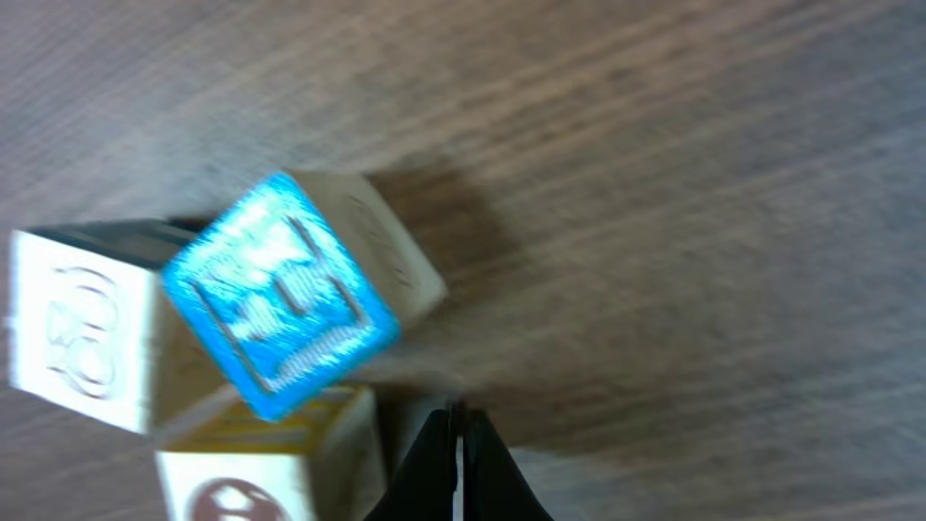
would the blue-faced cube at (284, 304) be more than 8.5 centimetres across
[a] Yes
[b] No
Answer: b
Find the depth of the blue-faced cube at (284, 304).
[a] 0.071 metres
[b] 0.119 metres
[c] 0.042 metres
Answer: a
